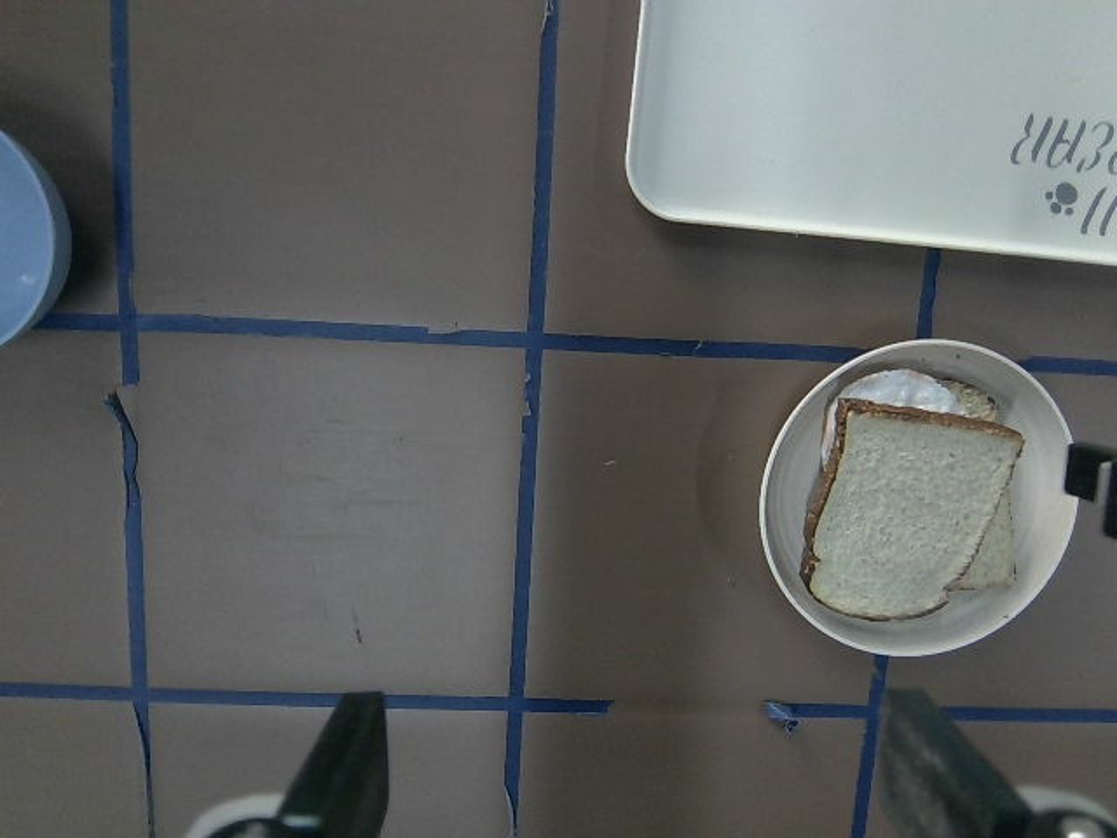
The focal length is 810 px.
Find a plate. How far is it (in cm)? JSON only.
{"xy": [1044, 514], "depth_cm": 51.3}
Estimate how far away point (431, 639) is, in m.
0.52
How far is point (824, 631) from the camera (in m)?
0.51
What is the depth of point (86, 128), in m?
0.46
